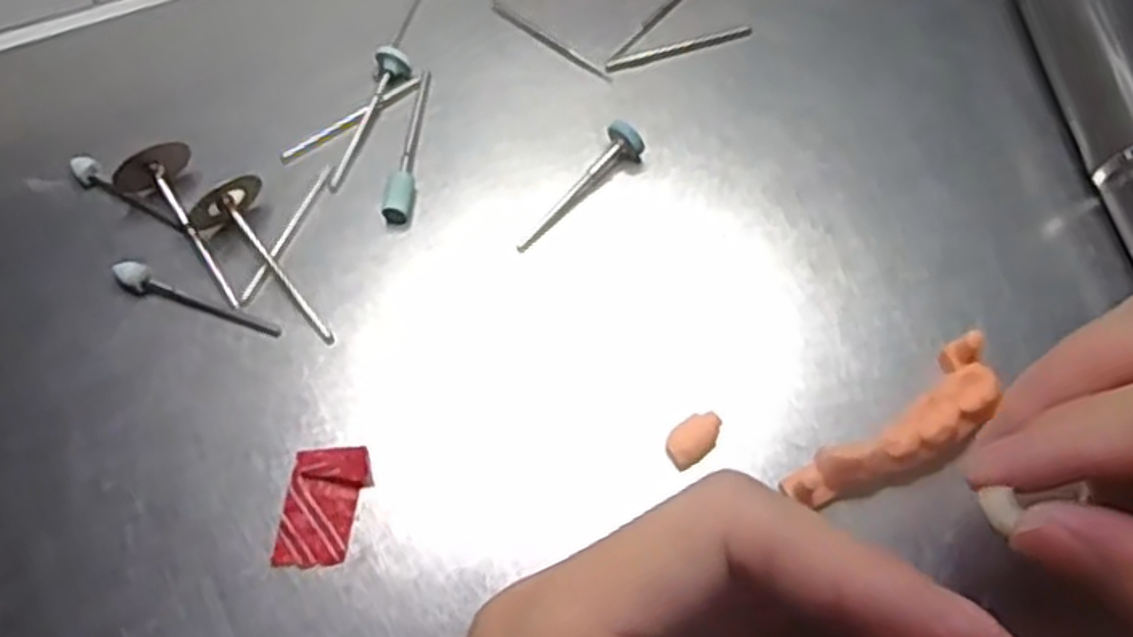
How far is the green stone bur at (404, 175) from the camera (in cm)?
26.4
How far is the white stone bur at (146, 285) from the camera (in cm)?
24.8
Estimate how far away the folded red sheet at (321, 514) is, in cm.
22.8
